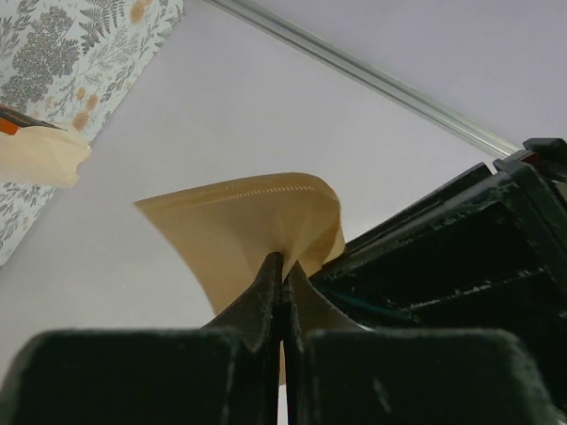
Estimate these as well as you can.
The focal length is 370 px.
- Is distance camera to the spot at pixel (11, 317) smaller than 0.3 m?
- nope
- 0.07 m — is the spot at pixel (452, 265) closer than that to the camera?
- nope
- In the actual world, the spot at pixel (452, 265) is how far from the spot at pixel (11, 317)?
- about 0.748 m
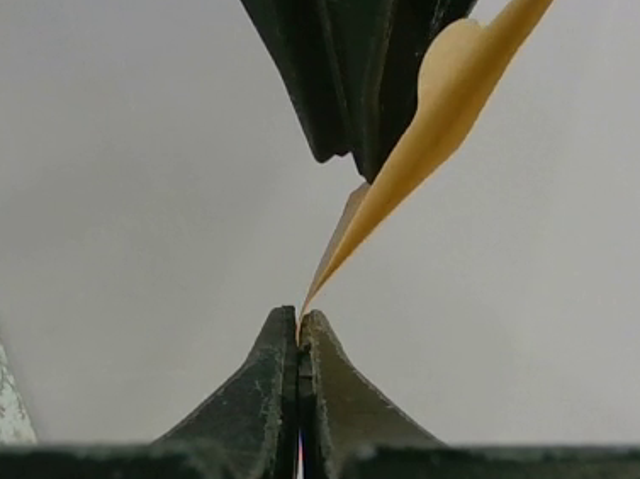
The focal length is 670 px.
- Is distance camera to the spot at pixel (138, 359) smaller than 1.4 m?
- yep
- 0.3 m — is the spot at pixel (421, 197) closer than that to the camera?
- nope
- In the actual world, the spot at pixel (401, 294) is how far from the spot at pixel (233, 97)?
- about 0.250 m
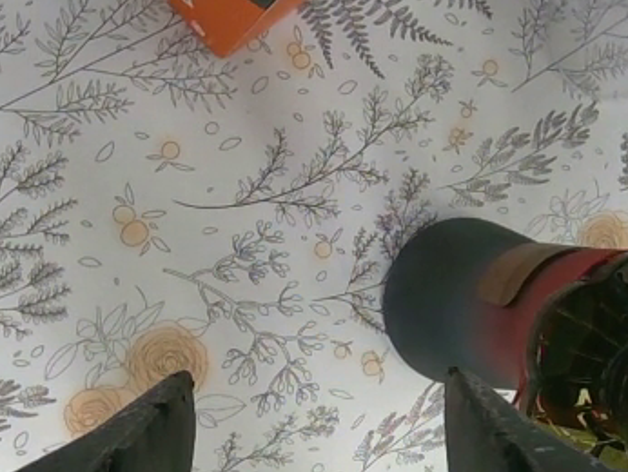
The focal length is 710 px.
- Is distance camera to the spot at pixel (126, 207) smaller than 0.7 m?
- yep
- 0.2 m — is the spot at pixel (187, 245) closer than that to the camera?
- nope
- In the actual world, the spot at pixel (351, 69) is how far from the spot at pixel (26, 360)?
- about 0.210 m
